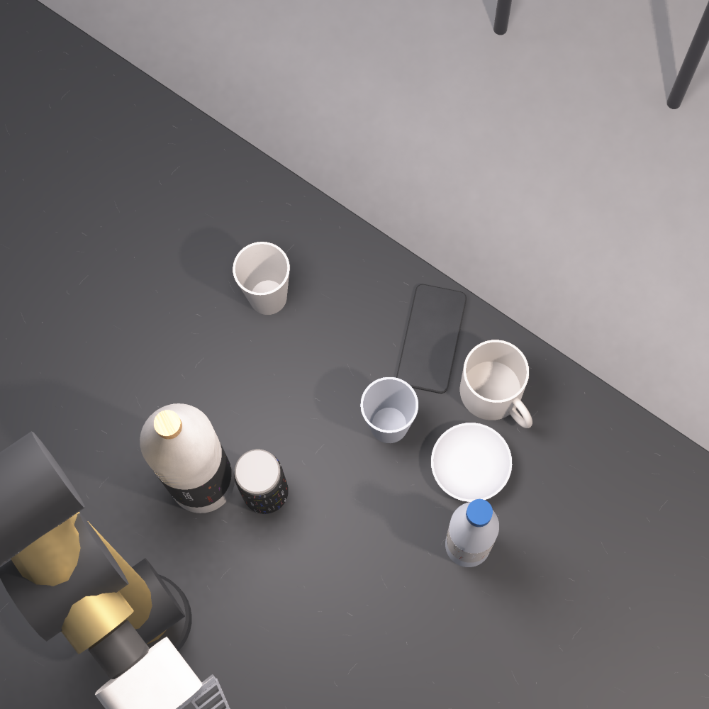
how far away is the bowl at <471, 461> from the camera in this shot
No need to be exact.

approximately 184 cm

depth of the cup at <389, 408>
No need to be exact.

approximately 186 cm

what is distance of the bottle at <187, 457> to the camera
No need to be exact.

approximately 159 cm

Depth estimate for the jar at <261, 481>, please. No need to be exact.

approximately 171 cm

